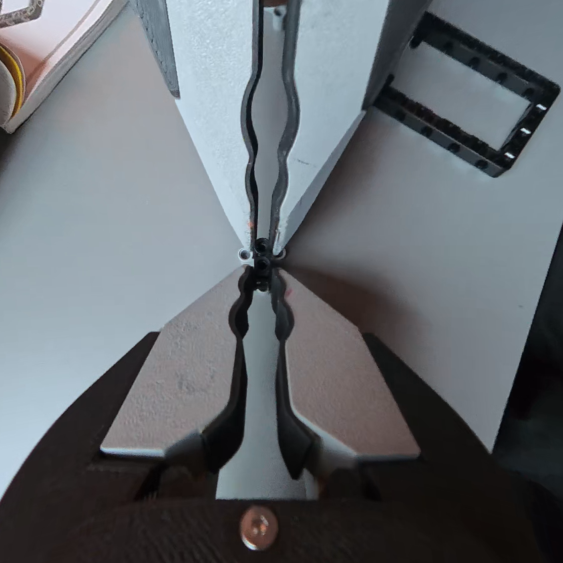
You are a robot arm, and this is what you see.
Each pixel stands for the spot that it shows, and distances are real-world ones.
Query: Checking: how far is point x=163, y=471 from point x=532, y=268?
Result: 189 millimetres
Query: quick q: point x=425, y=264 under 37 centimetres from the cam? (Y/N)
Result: Y
